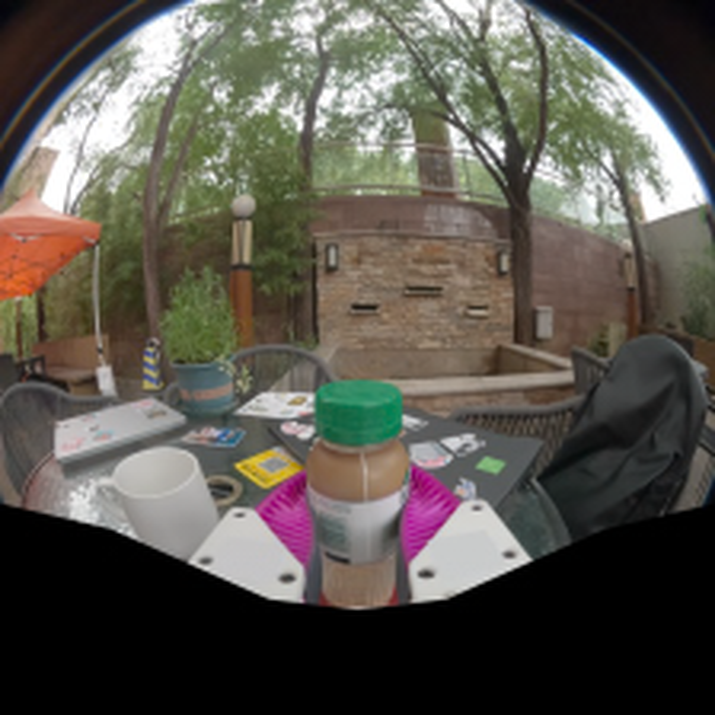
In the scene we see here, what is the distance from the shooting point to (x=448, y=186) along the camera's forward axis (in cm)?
307.0

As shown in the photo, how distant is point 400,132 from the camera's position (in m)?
2.83

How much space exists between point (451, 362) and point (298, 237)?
92.17 inches

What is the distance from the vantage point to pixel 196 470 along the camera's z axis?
19.0 centimetres

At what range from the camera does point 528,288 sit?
123.84 inches

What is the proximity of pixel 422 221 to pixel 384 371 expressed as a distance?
196.2 centimetres

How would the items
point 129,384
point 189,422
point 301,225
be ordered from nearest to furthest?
point 189,422, point 301,225, point 129,384

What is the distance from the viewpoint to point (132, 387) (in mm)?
3017

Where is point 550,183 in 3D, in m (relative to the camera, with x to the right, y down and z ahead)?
(3.074, -2.747, 2.926)

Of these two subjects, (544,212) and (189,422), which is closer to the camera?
(189,422)

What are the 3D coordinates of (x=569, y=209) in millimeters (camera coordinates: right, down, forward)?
(3463, -2398, 3010)

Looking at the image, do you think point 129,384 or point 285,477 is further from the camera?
point 129,384

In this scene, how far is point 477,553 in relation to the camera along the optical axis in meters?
0.10

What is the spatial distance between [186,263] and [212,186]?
98.3 centimetres

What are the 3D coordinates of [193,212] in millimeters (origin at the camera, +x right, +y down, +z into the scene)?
(-1981, -1730, 2588)

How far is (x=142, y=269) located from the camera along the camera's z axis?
2455 millimetres

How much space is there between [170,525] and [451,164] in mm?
4206

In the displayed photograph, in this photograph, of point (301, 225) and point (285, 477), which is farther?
point (301, 225)

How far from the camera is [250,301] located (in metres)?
2.47

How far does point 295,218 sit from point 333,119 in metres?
1.86

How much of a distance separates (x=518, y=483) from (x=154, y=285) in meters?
3.52

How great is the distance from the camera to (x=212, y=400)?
1.691 feet

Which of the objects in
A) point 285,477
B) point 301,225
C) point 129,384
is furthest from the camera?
point 129,384
